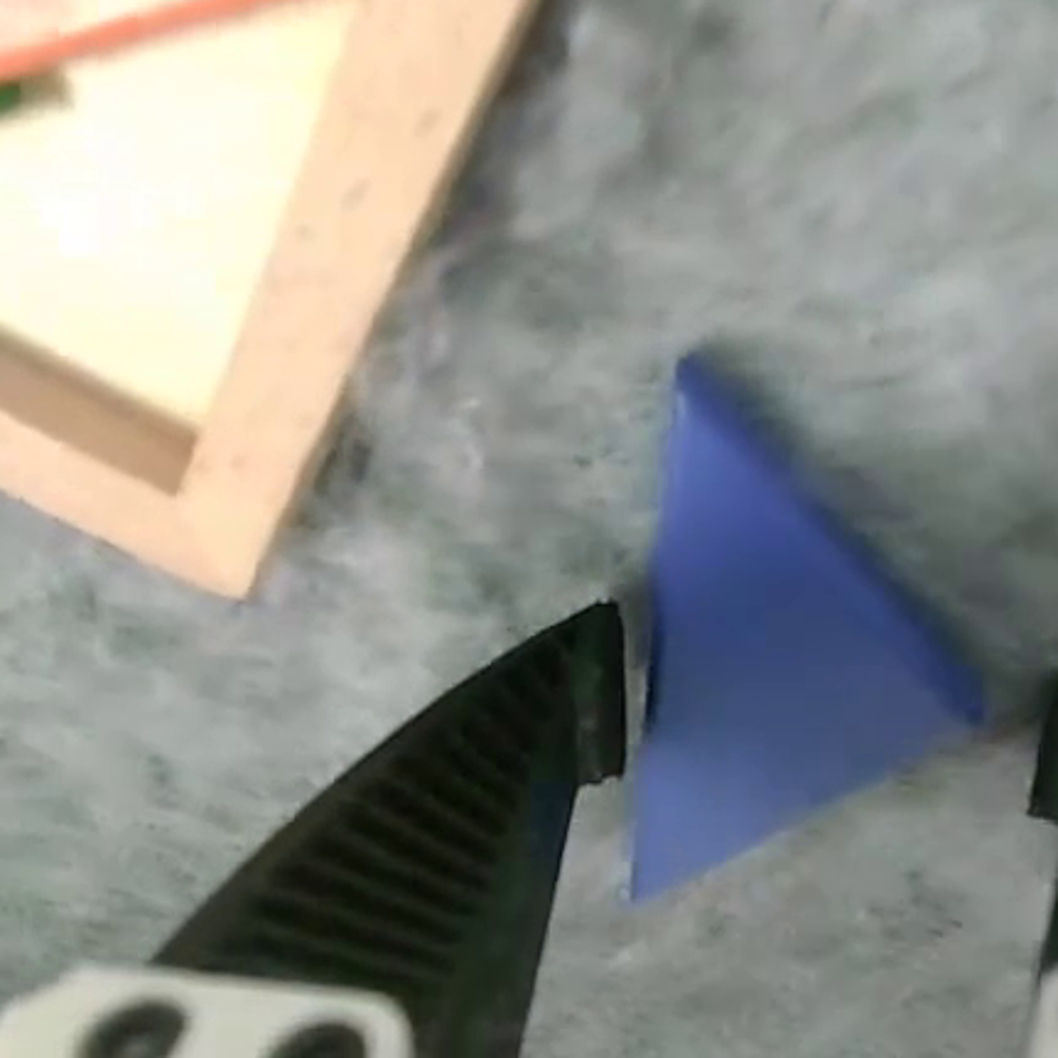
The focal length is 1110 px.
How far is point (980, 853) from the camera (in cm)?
13.5
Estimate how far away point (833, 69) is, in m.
0.09
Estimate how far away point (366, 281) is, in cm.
10.2
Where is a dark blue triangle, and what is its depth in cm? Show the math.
Pixel: (774, 639)
Edges: (652, 624), (963, 653)
Size in pixels = sqrt((963 - 652)^2 + (653 - 624)^2) = 312 px
Actual size ≈ 3.4 cm
Depth = focal length * actual size / size in pixels = 1110 * 3.4 / 312 = 12.1 cm
